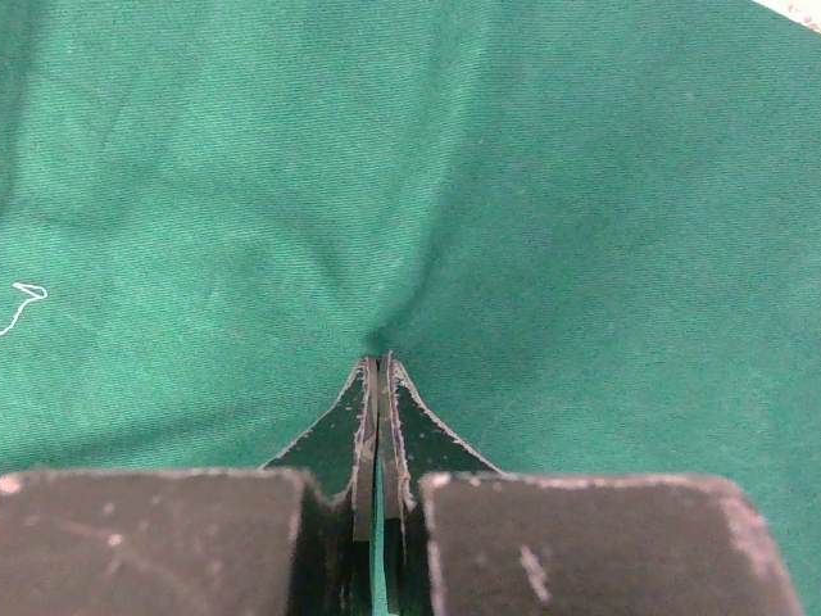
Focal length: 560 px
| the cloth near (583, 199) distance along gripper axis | 38 mm |
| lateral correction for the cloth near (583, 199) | right |
